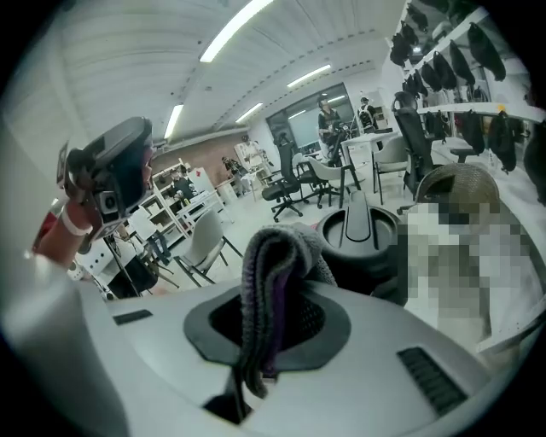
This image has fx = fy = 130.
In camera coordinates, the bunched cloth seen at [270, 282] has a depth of 7 centimeters.
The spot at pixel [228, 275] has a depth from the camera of 141 centimeters.
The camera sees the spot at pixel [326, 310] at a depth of 7 centimeters.
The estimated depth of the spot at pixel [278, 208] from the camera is 241 centimeters.
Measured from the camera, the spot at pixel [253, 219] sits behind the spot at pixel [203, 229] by 162 centimeters.
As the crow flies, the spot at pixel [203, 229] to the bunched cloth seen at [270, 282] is 95 centimeters.
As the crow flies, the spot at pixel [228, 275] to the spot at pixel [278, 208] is 146 centimeters.
